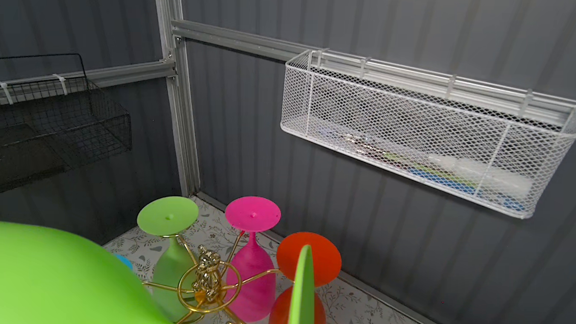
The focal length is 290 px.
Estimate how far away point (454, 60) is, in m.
0.440
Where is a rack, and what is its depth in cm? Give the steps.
Pixel: (481, 154)
Endpoints: (285, 68), (556, 167)
Apparent span = sqrt((556 - 285)^2 + (167 - 68)^2) = 289 px
Physical span ≈ 37.8 cm
Depth = focal length * physical span / apparent span = 290 * 37.8 / 289 = 37.9 cm
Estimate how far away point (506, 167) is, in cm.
35.6
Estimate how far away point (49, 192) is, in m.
0.650
